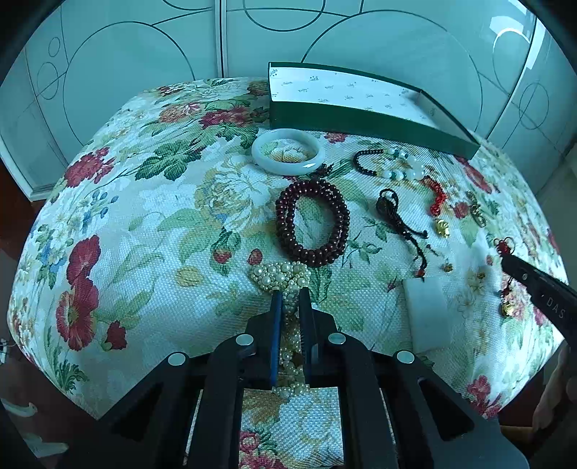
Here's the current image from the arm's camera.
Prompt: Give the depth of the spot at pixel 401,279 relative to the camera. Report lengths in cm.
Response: 14.4 cm

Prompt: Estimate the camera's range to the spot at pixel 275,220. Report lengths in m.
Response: 0.161 m

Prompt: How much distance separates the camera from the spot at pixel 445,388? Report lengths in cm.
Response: 4.3 cm

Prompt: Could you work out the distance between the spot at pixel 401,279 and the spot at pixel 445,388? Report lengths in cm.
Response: 10.8 cm

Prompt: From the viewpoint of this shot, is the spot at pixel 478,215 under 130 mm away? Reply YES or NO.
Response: NO

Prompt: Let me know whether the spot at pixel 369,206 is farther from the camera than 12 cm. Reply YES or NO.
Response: YES

